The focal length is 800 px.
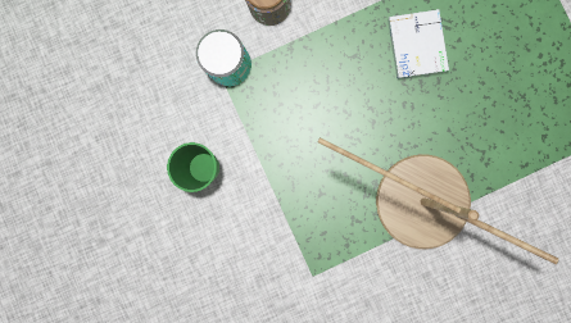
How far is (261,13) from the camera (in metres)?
1.108

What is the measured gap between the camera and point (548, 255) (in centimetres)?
90.9

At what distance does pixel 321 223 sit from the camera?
1195 millimetres

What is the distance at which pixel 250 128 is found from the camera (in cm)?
120.2

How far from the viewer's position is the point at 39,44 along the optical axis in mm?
1219
